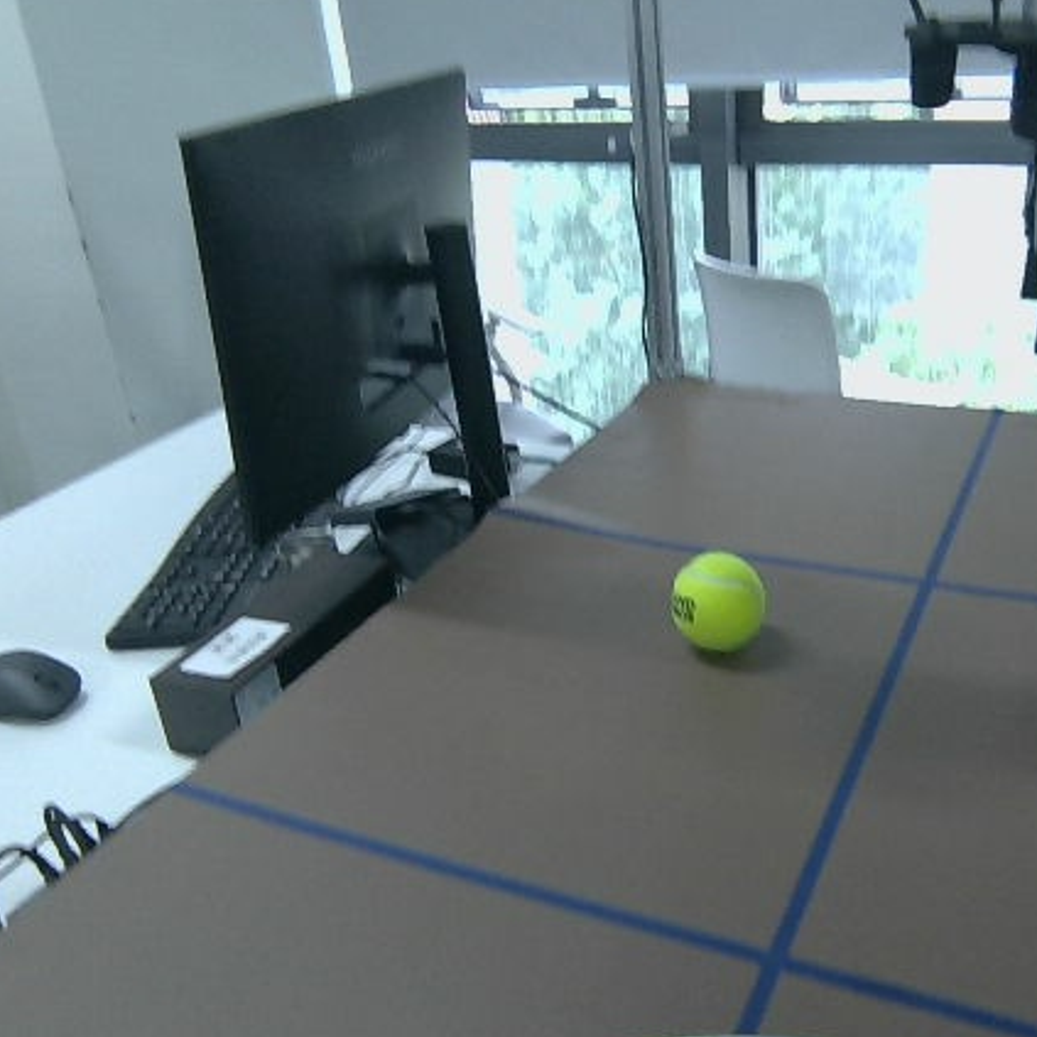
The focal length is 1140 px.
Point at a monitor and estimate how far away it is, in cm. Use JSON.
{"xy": [329, 209], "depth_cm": 96.3}
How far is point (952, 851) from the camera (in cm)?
70.0
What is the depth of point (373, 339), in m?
1.04
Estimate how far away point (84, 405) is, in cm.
211.9
